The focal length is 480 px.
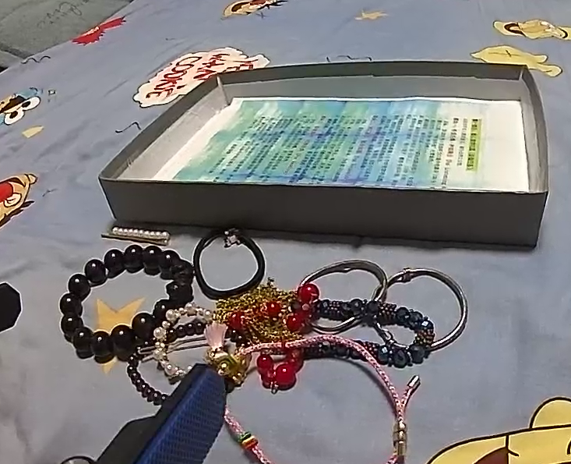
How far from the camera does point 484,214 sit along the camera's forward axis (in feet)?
0.756

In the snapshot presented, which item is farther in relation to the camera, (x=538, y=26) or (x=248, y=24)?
(x=248, y=24)

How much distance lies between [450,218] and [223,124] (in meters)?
0.258

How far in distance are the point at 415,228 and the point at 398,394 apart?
0.098 m

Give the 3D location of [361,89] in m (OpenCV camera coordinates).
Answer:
(0.063, -0.127, 0.410)

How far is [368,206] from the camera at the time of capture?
25.3 centimetres

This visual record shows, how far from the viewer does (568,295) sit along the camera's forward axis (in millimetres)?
201

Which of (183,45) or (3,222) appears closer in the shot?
(3,222)

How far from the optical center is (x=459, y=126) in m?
0.347

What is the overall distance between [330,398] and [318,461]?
29 millimetres

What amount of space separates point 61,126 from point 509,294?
1.682ft

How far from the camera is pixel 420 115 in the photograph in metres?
0.372

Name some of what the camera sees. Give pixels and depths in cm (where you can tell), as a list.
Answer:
- pearl hair clip [139,233]: 32.6 cm
- dark bead bracelet [123,303]
- shallow grey box [326,204]: 26.3 cm
- black hair tie [228,263]
- pink cord bracelet [333,428]

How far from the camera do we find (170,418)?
9.0cm

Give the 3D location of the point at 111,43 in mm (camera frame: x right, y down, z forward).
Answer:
(-313, -310, 737)

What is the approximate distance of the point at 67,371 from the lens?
0.813 feet

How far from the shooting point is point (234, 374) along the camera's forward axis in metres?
0.213

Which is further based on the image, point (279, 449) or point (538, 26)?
point (538, 26)
